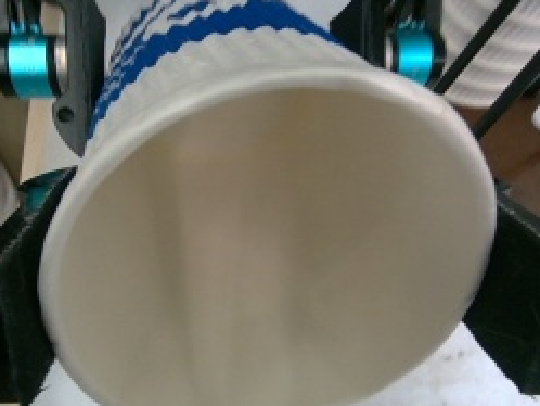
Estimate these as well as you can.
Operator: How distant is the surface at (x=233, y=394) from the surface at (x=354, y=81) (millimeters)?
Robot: 72
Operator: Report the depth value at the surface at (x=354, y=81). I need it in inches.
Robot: 2.6
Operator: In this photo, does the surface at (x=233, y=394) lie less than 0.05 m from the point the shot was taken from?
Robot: No.
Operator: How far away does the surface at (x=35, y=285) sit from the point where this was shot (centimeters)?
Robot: 7.4
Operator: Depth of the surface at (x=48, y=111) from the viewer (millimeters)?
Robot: 261
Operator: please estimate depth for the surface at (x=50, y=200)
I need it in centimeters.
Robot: 8.7
